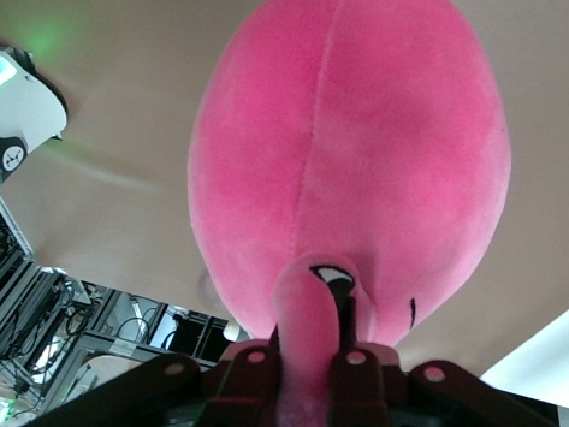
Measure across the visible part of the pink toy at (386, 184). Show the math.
Physical size ≈ 13.3 cm
Opposite edges: (205, 258), (507, 135)
Apparent size = sqrt((507 - 205)^2 + (258 - 135)^2) = 326 px
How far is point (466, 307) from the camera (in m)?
0.965
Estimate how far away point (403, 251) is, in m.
0.166
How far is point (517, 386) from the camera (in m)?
1.226
